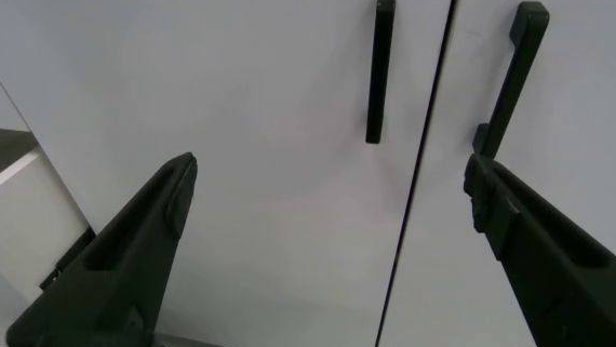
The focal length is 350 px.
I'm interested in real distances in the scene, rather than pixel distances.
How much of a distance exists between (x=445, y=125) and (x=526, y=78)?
0.060 meters

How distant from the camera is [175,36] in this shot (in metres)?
0.268

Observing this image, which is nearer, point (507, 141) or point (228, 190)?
point (507, 141)

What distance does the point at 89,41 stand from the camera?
0.286 metres

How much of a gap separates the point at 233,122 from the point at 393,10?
0.164 m

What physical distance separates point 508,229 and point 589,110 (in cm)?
20.3

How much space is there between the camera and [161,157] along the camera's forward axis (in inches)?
14.07

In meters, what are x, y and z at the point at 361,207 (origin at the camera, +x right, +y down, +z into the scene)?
(0.052, 0.033, 0.345)

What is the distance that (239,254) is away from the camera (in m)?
0.440

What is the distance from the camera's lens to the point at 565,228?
83mm

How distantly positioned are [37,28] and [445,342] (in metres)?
0.550

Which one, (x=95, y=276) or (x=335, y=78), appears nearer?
(x=95, y=276)

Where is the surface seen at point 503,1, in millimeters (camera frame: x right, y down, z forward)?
(116, -102, 206)

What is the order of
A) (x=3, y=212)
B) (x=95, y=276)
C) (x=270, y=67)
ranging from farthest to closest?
(x=3, y=212) → (x=270, y=67) → (x=95, y=276)

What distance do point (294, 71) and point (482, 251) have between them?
245 mm

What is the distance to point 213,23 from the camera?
0.256 meters

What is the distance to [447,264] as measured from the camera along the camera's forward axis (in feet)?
1.183

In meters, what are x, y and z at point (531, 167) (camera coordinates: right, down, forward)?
(0.173, -0.005, 0.270)

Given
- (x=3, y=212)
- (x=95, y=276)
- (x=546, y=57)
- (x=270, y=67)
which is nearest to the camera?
(x=95, y=276)

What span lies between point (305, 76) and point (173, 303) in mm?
470

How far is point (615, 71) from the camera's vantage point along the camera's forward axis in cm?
21.6

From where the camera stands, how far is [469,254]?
344mm
